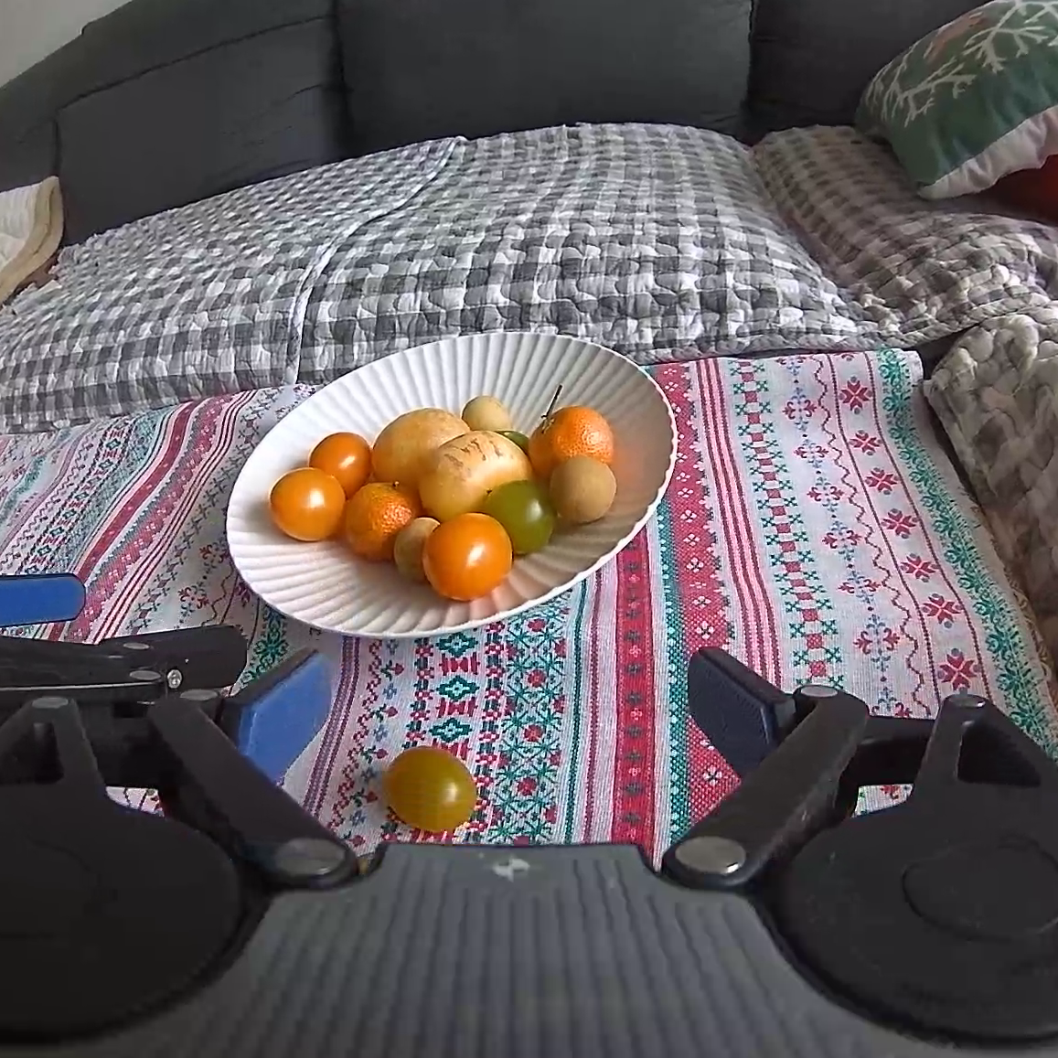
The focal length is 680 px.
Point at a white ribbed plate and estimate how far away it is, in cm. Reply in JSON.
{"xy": [323, 586], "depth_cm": 28.0}
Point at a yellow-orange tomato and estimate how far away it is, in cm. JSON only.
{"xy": [308, 499], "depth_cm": 29.7}
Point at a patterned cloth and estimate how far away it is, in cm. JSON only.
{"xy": [648, 243], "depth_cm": 42.2}
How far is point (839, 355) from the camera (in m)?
0.333
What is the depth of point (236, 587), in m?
0.326
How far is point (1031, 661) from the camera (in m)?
0.200
